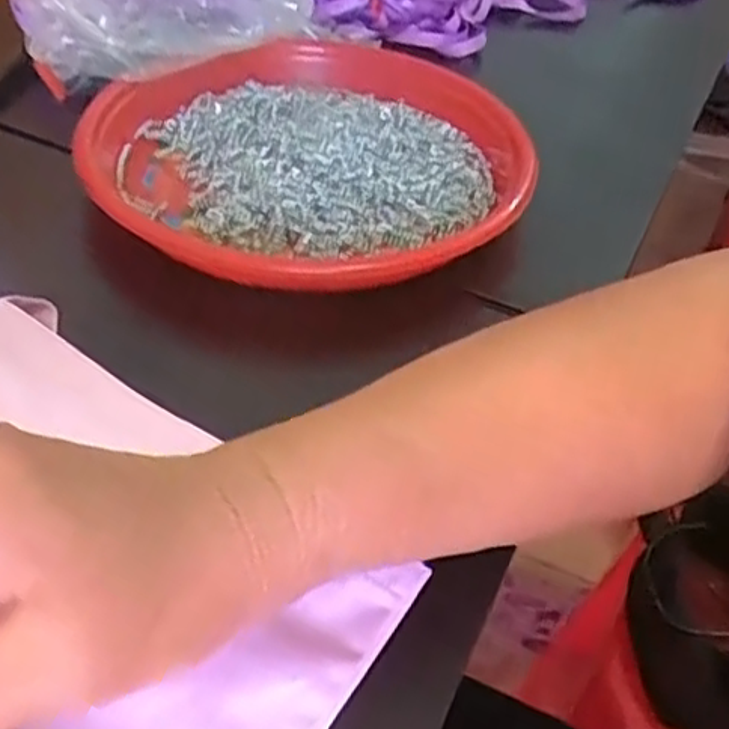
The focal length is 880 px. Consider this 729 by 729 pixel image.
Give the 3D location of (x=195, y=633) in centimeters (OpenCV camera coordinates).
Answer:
(-4.0, 6.3, 20.7)

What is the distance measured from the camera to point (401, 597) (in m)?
0.293

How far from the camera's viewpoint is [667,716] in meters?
0.571

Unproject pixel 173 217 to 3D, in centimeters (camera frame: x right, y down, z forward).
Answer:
(-9.6, -7.4, 44.0)

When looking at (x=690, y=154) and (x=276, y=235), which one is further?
(x=690, y=154)

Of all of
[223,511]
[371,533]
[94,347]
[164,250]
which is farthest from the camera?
[94,347]

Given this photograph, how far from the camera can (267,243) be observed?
42.7 cm

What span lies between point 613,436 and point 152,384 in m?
0.241

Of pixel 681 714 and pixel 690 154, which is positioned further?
pixel 690 154

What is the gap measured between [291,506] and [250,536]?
15mm

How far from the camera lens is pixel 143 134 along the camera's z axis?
49.8cm

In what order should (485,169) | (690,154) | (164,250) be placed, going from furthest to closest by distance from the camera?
(690,154) > (485,169) > (164,250)

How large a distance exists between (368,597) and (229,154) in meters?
0.276

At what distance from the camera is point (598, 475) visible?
29.4cm

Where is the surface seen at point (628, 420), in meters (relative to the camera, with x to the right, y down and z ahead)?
(0.087, 0.019, 0.292)

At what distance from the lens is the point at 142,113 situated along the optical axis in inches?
19.28

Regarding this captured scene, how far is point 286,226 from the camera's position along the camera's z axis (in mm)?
430

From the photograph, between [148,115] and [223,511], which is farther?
[148,115]

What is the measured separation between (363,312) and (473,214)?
89mm

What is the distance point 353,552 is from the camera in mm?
247

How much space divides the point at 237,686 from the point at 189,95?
36.8cm

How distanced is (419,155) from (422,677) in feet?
0.979

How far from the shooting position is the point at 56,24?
481 millimetres
